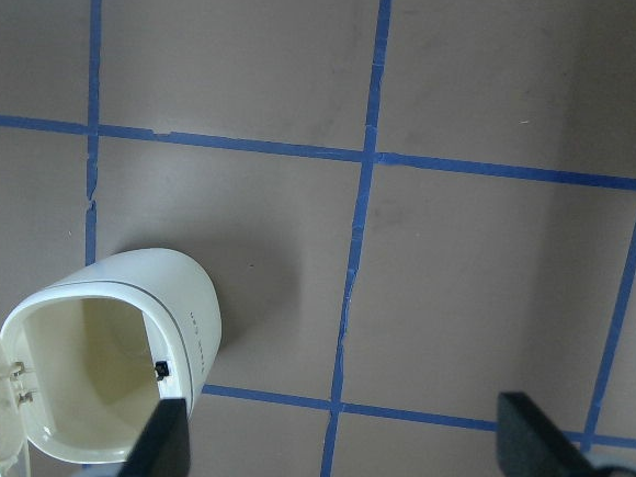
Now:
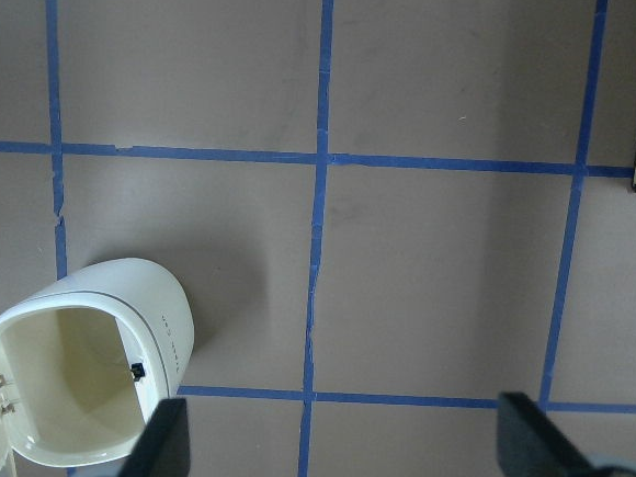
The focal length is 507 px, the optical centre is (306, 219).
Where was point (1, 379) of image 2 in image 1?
[21, 367]
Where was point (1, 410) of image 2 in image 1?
[19, 399]
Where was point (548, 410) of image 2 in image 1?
[593, 442]
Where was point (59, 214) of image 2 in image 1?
[91, 198]
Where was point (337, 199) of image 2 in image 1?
[381, 200]
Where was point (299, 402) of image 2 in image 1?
[326, 412]
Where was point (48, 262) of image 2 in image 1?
[77, 247]
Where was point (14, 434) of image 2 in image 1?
[31, 425]
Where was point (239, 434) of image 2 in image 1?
[260, 440]
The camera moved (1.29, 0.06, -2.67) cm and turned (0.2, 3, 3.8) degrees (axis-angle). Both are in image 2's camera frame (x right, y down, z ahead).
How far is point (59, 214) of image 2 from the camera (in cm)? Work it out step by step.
In image 1: (91, 198)
Lens distortion: small
With the camera's turn undone = (91, 198) rotated by (-0.2, -3, -3.8) degrees = (58, 215)
Parallax in x = 58 - 59 = -1 px, too small to triangulate
Depth ≈ 47.8 cm
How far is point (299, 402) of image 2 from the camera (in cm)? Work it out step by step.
In image 1: (326, 412)
Lens distortion: small
With the camera's turn undone = (326, 412) rotated by (-0.2, -3, -3.8) degrees = (312, 413)
Parallax in x = 312 - 299 = 13 px
Pixels from centre = 312 - 306 = 6 px
Depth = (focal length × move right - pixels from centre × move ahead) / parallax = (507 × 1.29 - 6 × (-2.67)) / 13 = (654.03 - (-16.02)) / 13 = 670.05 / 13 = 51.5 cm
